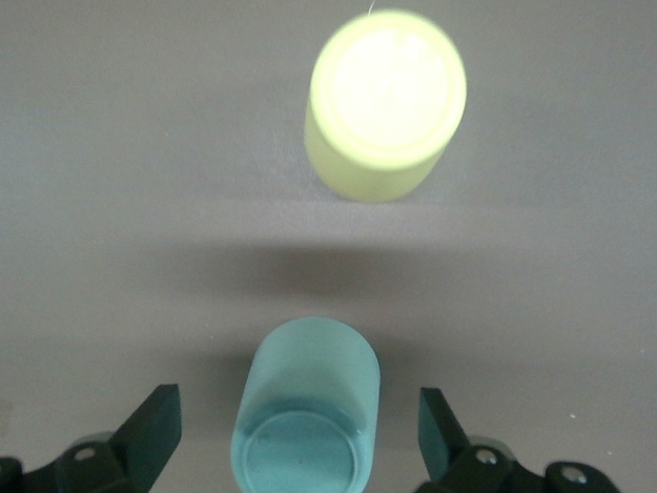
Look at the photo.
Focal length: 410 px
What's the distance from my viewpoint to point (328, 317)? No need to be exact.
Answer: 23 cm, roughly.
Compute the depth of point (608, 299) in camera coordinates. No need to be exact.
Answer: I'd estimate 23 cm.
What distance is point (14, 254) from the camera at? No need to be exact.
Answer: It's about 24 cm away.
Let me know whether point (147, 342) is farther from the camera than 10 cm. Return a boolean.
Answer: True
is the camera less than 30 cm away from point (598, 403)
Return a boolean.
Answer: True
